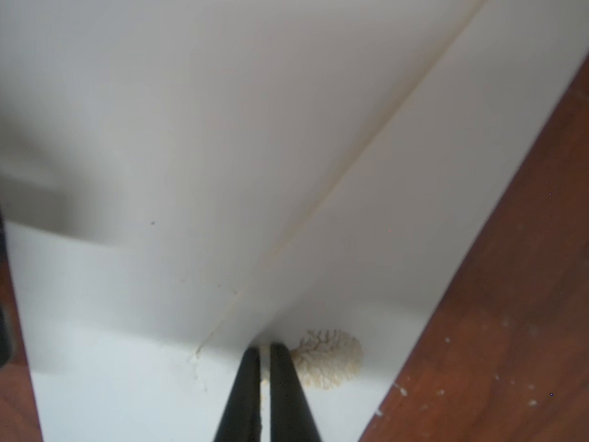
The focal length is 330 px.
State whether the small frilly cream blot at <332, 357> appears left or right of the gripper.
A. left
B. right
B. right
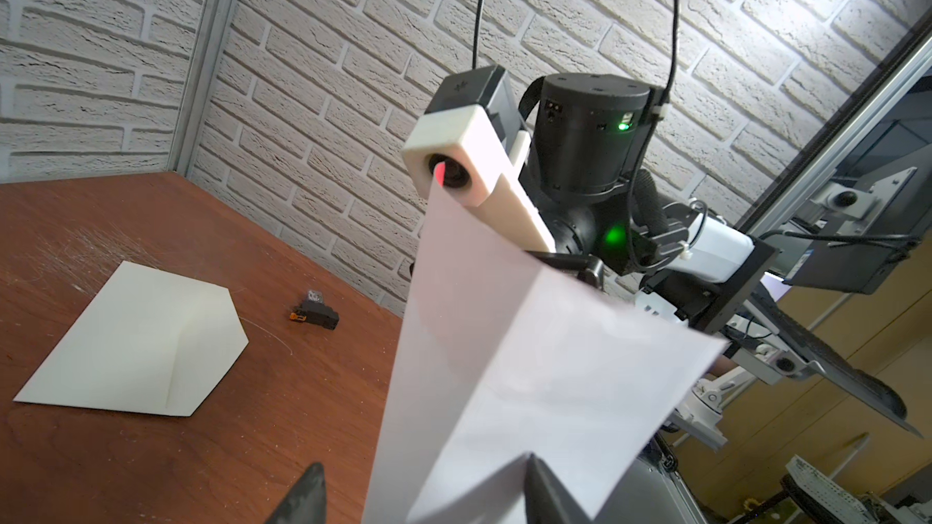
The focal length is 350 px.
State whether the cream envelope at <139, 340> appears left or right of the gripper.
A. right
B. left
B. left
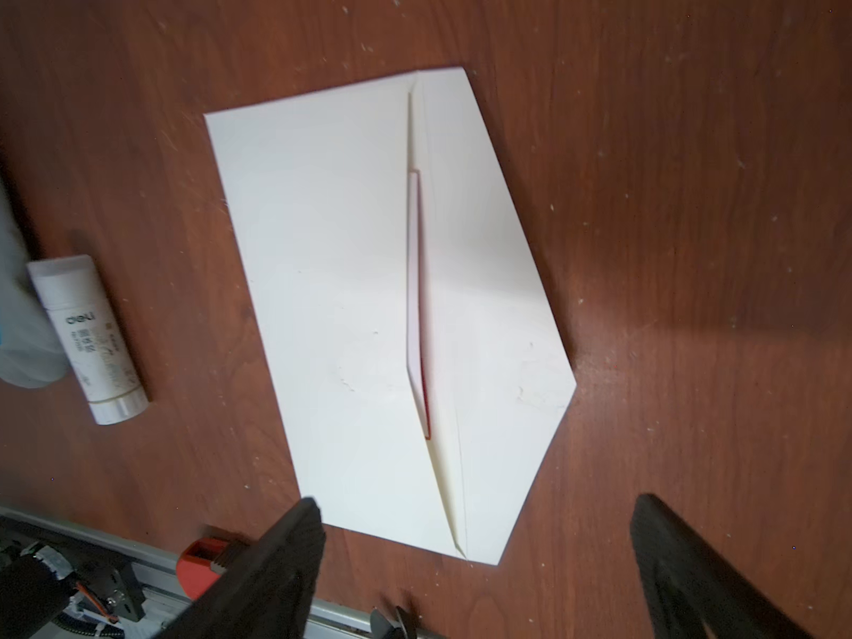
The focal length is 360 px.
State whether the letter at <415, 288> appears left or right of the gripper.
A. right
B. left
B. left
